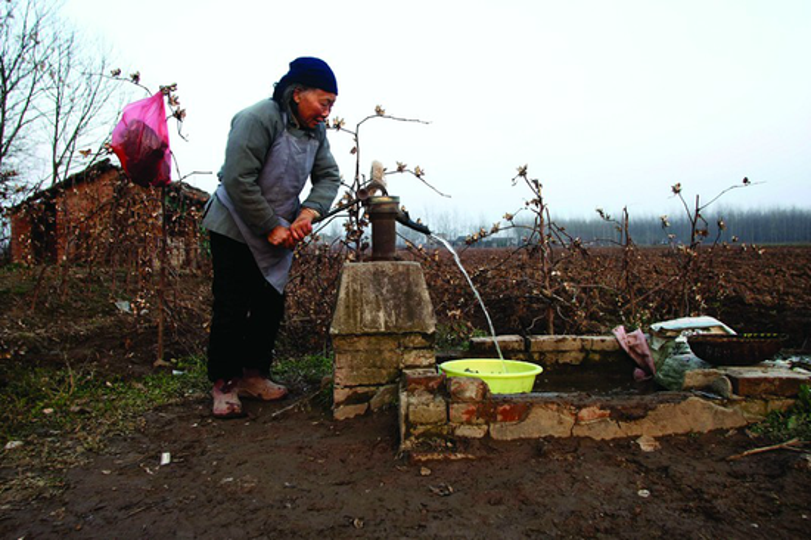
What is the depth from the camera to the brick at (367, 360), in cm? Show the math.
Edge pixels: (334, 361), (400, 359)
Real size parallel to the image plane ≈ 36.5 cm
Size in pixels = √((400 − 334)² + (361 − 359)²) = 66 px
Focal length ≈ 540 px
Distance from the camera = focal length × real size / size in pixels = 540 × 36.5 / 66 = 298.6 cm
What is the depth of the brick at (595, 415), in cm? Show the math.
Edge pixels: (576, 417), (610, 411)
Real size parallel to the image plane ≈ 16.2 cm
Size in pixels = √((610 − 576)² + (417 − 411)²) = 35 px
Distance from the camera = focal length × real size / size in pixels = 540 × 16.2 / 35 = 249.9 cm
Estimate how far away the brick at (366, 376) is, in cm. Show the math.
Edge pixels: (333, 377), (397, 376)
Real size parallel to the image plane ≈ 35.2 cm
Size in pixels = √((397 − 333)² + (377 − 376)²) = 64 px
Distance from the camera = focal length × real size / size in pixels = 540 × 35.2 / 64 = 297.0 cm
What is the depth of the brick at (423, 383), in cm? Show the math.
Edge pixels: (401, 380), (444, 382)
Real size parallel to the image plane ≈ 20.8 cm
Size in pixels = √((444 − 401)² + (382 − 380)²) = 43 px
Distance from the camera = focal length × real size / size in pixels = 540 × 20.8 / 43 = 261.2 cm
